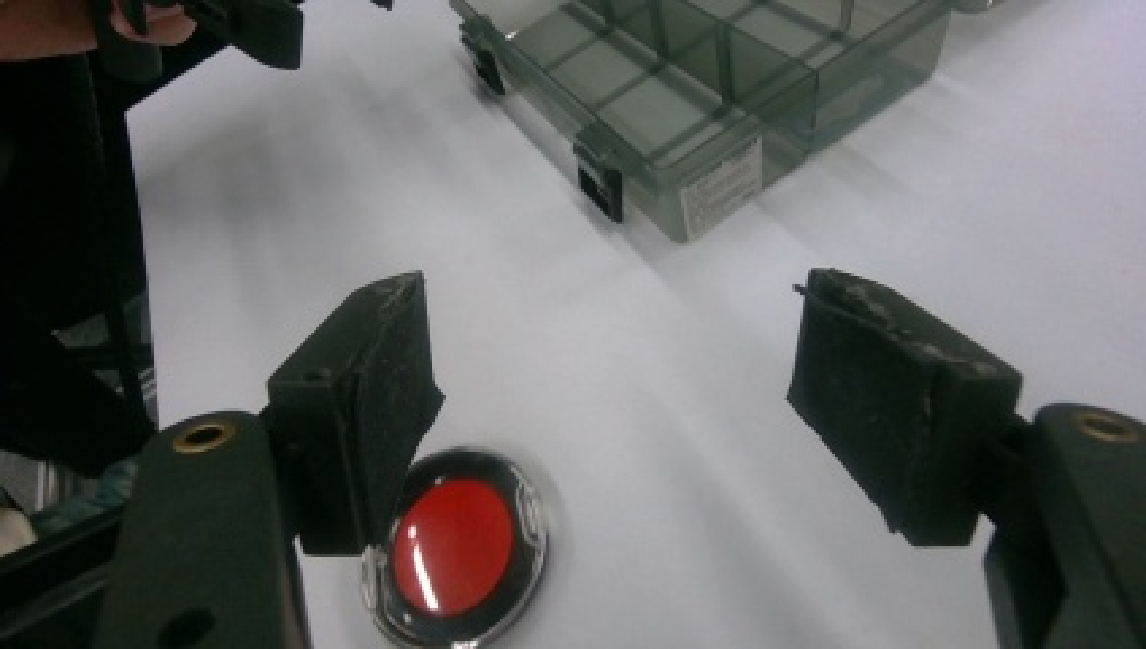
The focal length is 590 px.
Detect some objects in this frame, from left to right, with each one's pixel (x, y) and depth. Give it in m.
- round red button: [452, 547], 0.176 m
- clear gray plastic organizer box: [679, 112], 0.261 m

